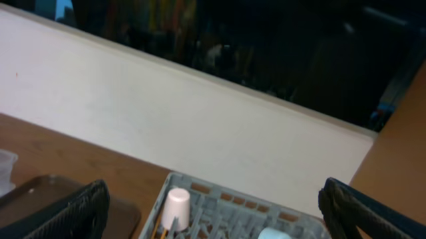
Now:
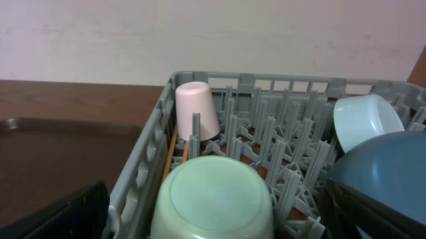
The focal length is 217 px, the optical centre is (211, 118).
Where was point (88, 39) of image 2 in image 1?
[118, 121]
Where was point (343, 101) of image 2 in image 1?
[266, 231]
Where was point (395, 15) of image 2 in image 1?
[324, 168]
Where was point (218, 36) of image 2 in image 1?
[208, 147]
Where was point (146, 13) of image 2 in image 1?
[164, 119]
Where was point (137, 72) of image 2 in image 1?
[143, 151]
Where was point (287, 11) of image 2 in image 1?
[257, 145]
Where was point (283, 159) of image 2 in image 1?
out of view
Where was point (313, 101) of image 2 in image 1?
[256, 216]
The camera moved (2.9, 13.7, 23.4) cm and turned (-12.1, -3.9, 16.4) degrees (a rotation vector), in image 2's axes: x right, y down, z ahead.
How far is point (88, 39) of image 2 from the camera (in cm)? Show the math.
Match in image 1: (118, 121)
Lens distortion: small
Without the rotation = (118, 121) rotated by (12.1, 3.9, -16.4) degrees = (132, 100)
Disparity in y = 100 - 39 = 61 px
Pixels from centre = 100 - 118 = -18 px
Depth = (focal length · move down - pixels from centre · move ahead) / disparity = (217 · 13.7 - (-18) · 23.4) / 61 = (2972.9 - (-421.2)) / 61 = 3394.1 / 61 = 55.6 cm
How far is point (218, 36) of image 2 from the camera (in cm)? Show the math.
Match in image 1: (208, 147)
Lens distortion: small
Without the rotation = (208, 147) rotated by (12.1, 3.9, -16.4) degrees = (224, 99)
Disparity in y = 99 - 36 = 63 px
Pixels from centre = 99 - 118 = -19 px
Depth = (focal length · move down - pixels from centre · move ahead) / disparity = (217 · 13.7 - (-19) · 23.4) / 63 = (2972.9 - (-444.6)) / 63 = 3417.5 / 63 = 54.2 cm
